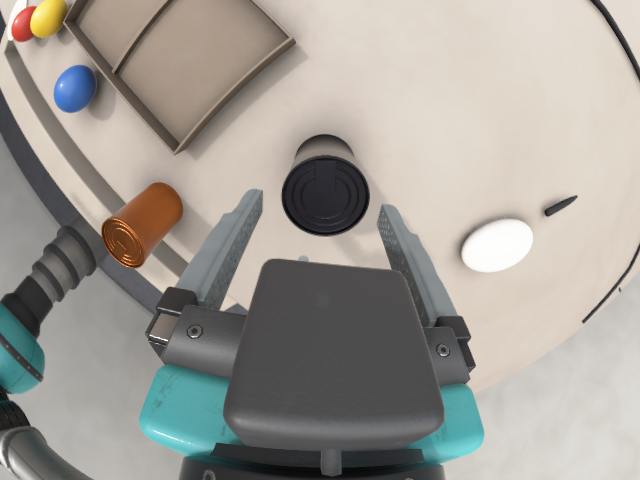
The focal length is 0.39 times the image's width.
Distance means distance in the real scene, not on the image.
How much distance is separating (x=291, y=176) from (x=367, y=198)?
0.178 ft

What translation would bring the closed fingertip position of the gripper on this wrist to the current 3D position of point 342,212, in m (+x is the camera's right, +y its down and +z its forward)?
(0.015, 0.003, 0.010)

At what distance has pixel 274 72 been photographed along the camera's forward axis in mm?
191

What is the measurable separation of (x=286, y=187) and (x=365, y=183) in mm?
54

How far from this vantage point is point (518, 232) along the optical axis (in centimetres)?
25.6

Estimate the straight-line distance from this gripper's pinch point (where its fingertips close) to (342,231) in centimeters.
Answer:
2.7

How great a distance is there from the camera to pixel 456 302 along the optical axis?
1.192 ft

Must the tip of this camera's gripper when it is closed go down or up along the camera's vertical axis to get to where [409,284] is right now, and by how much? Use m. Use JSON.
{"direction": "down", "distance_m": 0.042}

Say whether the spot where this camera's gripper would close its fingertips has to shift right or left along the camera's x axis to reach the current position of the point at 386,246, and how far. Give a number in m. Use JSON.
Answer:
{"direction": "right", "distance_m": 0.038}

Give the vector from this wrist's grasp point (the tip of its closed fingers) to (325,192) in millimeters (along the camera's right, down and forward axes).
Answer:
(3, -10, 0)

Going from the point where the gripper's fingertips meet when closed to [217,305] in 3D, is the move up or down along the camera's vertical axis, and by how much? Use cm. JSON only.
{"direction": "down", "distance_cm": 4.9}

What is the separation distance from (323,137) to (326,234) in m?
0.09

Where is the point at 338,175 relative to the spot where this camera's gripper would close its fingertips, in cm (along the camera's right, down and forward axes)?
(1.1, -2.1, -0.5)

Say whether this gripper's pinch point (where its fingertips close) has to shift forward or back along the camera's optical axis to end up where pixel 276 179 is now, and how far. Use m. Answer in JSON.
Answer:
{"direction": "forward", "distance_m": 0.086}

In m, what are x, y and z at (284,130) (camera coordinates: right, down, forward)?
(-0.035, -0.107, 0.224)

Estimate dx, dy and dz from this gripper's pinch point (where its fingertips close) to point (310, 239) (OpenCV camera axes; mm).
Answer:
(-12, 22, 128)

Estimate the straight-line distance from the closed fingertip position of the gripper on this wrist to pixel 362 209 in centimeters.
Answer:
3.1

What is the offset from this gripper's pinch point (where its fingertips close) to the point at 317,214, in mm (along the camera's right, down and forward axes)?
(-3, 4, 12)

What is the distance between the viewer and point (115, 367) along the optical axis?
110.0 cm

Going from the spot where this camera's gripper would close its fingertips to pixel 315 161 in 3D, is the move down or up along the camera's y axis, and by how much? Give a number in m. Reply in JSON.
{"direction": "up", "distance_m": 0.028}
